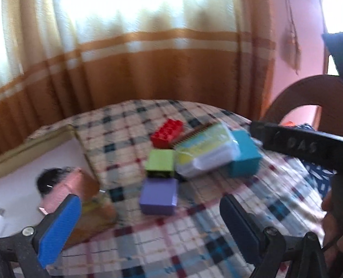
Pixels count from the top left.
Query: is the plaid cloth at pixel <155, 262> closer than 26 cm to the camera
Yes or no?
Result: yes
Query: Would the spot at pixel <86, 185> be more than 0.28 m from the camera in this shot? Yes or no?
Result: no
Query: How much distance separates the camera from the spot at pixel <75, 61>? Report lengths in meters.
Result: Looks like 0.464 m.
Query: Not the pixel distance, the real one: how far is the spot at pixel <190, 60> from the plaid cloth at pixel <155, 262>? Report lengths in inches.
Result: Roughly 19.7 in in a straight line.
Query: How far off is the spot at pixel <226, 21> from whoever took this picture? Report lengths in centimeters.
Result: It's about 40.2 cm away.
